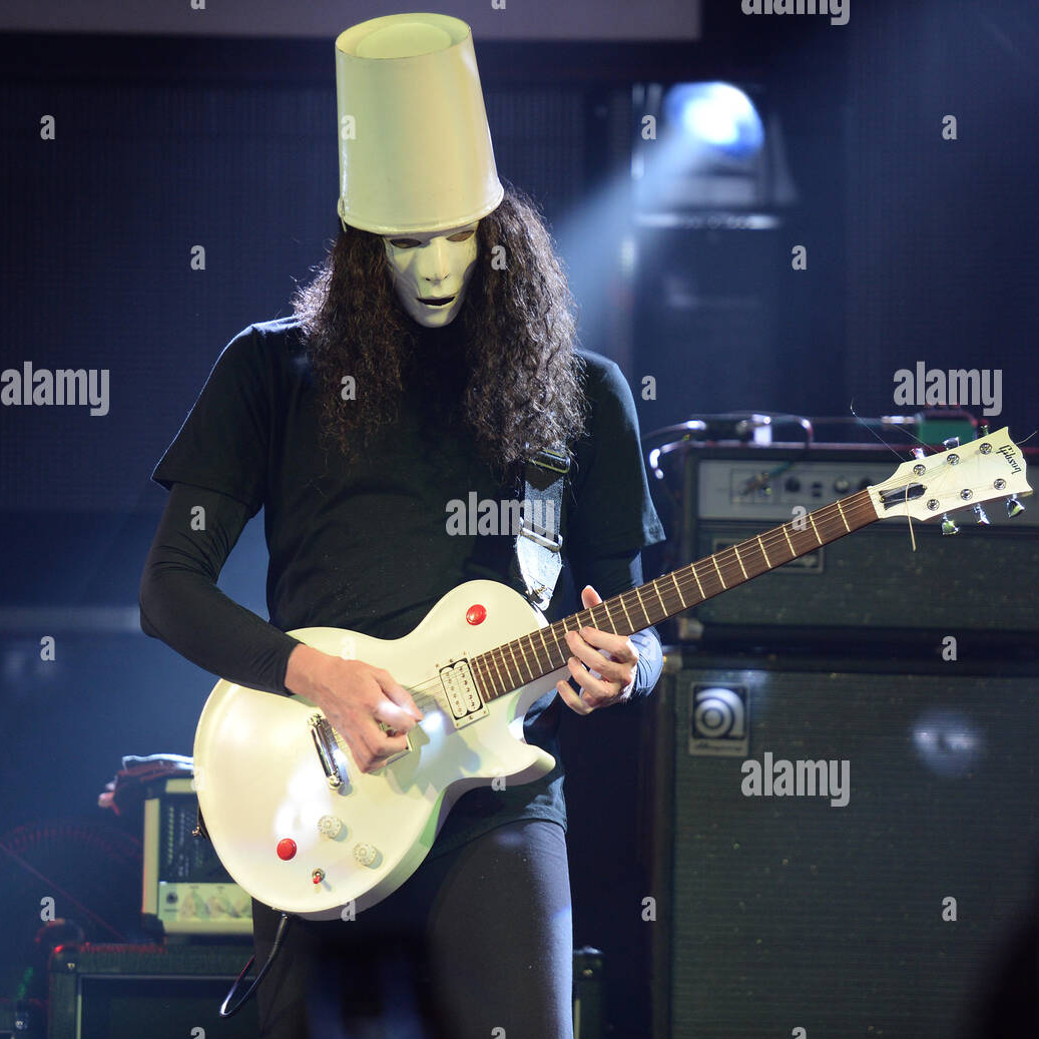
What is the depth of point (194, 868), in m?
2.510
